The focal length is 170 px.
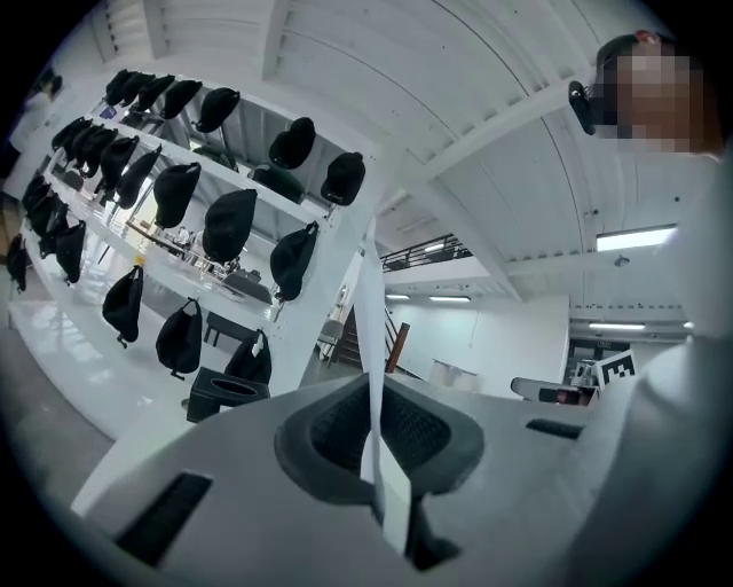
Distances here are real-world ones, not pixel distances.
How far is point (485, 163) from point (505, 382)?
352.7cm

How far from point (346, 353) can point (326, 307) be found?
254.3cm

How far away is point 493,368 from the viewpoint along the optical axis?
283.5 centimetres

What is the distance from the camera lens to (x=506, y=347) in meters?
2.793

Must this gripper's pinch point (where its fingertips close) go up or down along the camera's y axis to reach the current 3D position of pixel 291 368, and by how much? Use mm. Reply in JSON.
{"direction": "down", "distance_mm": 431}

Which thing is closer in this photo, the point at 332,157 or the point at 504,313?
the point at 332,157

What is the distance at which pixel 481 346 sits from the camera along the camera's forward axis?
3226 millimetres

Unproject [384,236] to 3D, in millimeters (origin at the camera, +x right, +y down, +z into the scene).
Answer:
(608, -2244, 6944)

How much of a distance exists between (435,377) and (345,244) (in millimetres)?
3453

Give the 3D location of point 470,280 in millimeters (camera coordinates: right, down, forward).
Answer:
(1958, -205, 3080)

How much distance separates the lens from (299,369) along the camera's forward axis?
993 millimetres

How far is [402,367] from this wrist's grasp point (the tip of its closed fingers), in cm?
508.4

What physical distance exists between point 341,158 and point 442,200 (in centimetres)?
147.0

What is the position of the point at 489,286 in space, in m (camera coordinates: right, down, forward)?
(2.546, -0.101, 3.232)

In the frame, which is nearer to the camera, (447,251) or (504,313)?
(504,313)

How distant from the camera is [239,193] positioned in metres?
0.424

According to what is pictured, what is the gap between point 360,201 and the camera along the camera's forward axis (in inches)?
46.57

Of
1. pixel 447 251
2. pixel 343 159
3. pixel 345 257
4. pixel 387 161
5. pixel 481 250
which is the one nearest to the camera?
pixel 343 159

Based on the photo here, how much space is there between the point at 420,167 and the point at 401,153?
269mm

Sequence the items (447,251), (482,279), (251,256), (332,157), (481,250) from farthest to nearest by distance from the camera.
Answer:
(251,256) > (447,251) > (482,279) > (481,250) > (332,157)

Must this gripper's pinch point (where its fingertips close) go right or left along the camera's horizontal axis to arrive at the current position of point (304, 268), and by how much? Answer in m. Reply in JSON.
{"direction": "left", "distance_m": 0.211}

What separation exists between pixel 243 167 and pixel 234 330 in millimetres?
1137

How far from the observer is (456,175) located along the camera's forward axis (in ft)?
4.839

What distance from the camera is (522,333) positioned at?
265.6 centimetres

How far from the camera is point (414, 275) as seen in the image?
14.203 ft

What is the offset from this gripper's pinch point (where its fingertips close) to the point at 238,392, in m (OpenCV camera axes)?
(-0.334, 0.201, 0.222)

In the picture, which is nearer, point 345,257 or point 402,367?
point 345,257
